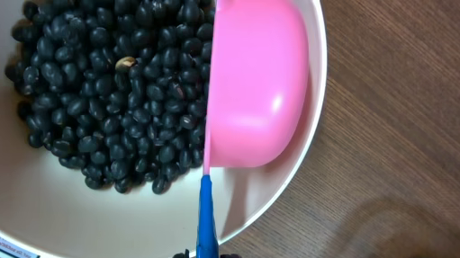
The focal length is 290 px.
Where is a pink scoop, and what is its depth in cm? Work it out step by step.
Pixel: (258, 81)
Opposite edges: (210, 83), (304, 91)
Span in the image = √((304 − 210)² + (91 − 83)²) = 94 px
Actual span ≈ 3.6 cm
Distance = focal length × actual span ÷ span in the image = 290 × 3.6 ÷ 94 = 11.1 cm
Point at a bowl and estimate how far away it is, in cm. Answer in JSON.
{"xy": [100, 229], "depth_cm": 14.5}
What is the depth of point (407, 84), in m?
0.235
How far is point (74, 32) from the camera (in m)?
0.147
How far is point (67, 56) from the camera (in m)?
0.147
